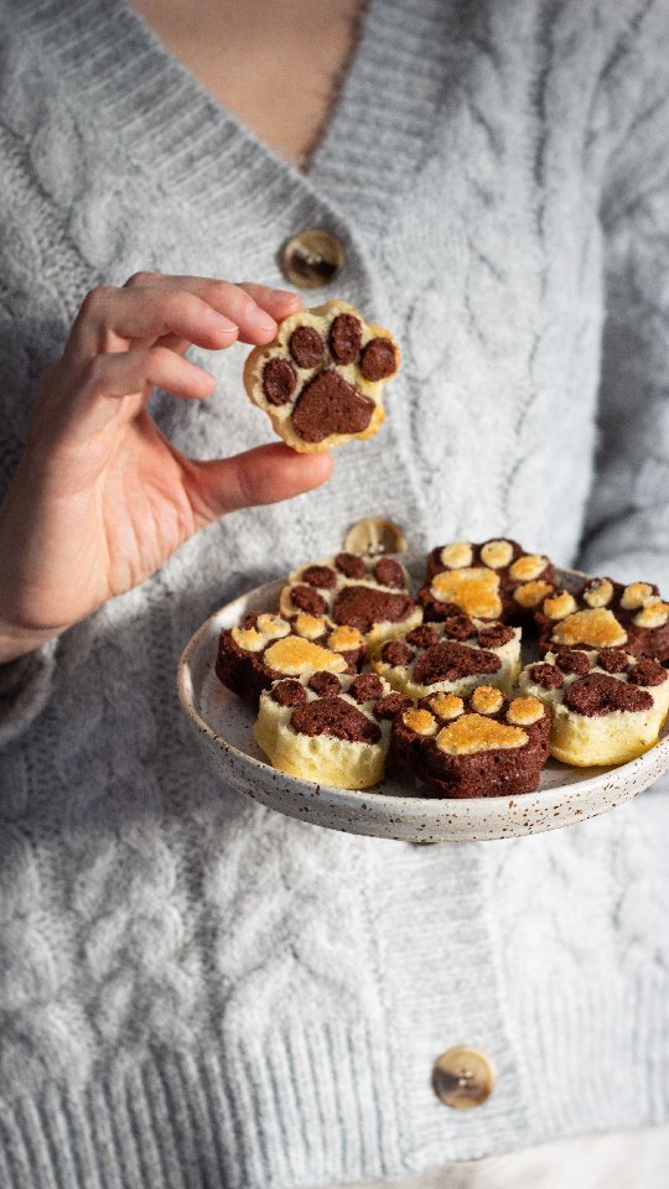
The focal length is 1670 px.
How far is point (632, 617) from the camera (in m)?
0.605
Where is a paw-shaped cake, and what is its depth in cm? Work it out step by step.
Location: (473, 743)
Edge pixels: (392, 743), (548, 743)
Apparent size = 548 - 392 = 156 px
True size ≈ 5.0 cm
Distance from the camera = focal length × true size / apparent size = 1670 × 5.0 / 156 = 53.5 cm
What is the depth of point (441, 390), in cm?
66.9
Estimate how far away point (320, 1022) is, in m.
0.673
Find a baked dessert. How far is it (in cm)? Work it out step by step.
Location: (323, 377)
Edge pixels: (270, 419), (383, 328)
Apparent size = √((383 - 270)² + (419 - 328)²) = 145 px
True size ≈ 5.2 cm
Distance from the camera = focal length × true size / apparent size = 1670 × 5.2 / 145 = 59.9 cm
